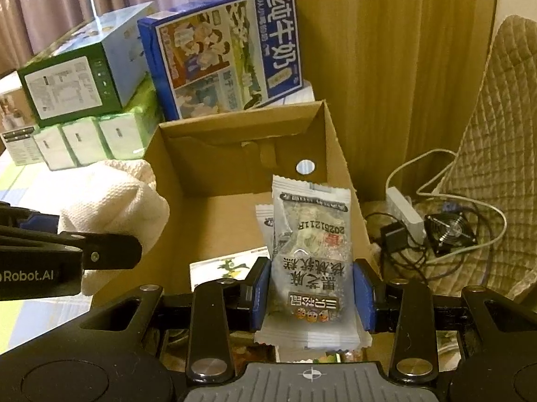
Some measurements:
the snack packet seen at (311, 273) width across (cm): 3.2
depth at the white cloth seen at (118, 199) (cm): 15.0
the snack packet seen at (311, 273) depth value (cm): 13.5
